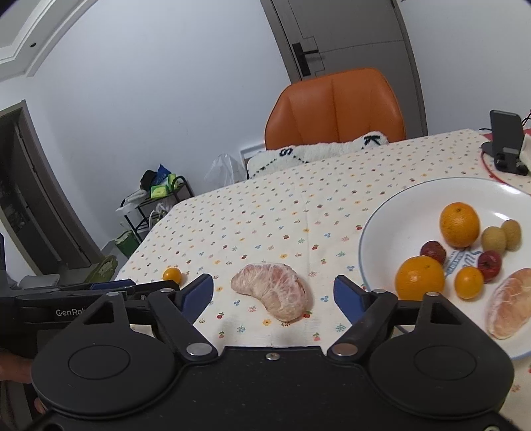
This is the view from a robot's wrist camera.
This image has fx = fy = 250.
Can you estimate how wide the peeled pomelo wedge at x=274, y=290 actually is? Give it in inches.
1.8 inches
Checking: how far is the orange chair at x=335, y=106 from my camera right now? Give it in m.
0.741 metres
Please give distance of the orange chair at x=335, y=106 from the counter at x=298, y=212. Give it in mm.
560 millimetres
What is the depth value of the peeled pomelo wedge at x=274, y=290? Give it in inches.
8.6 inches
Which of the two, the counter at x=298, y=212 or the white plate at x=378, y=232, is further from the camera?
The counter
